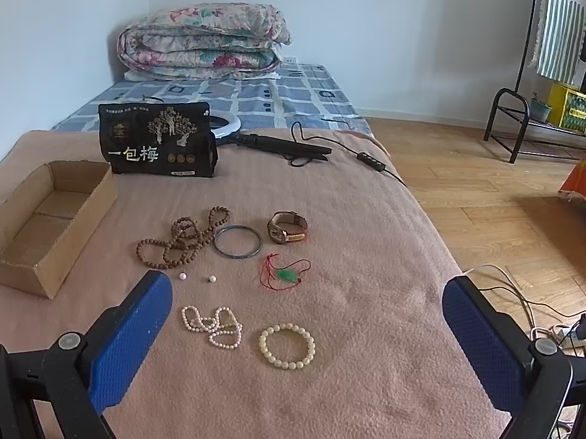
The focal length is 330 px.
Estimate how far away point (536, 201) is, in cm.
127.9
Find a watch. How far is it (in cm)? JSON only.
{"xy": [287, 226], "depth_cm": 50.3}
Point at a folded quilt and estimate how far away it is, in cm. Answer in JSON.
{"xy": [203, 40], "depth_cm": 123.6}
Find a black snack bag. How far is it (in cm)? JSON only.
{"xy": [158, 139], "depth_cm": 57.4}
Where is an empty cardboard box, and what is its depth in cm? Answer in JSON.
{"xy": [41, 224], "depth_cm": 41.9}
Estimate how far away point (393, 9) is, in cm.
168.2
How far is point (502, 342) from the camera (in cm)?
6.8
